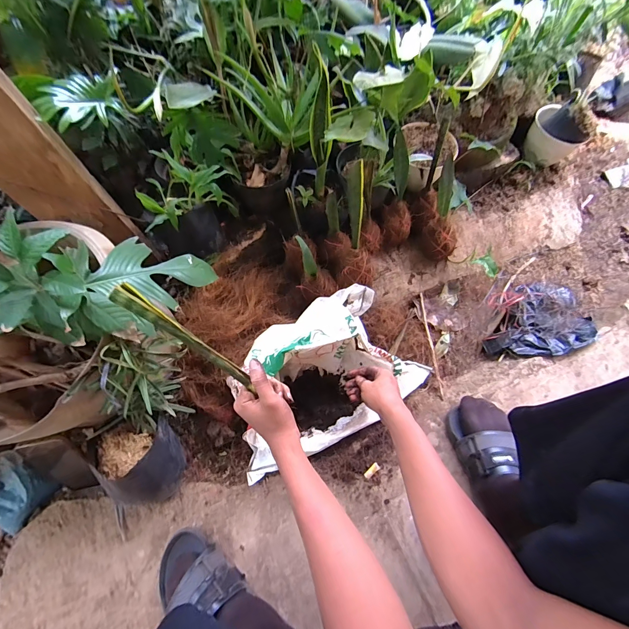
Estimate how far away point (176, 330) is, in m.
0.40
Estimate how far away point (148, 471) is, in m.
0.52
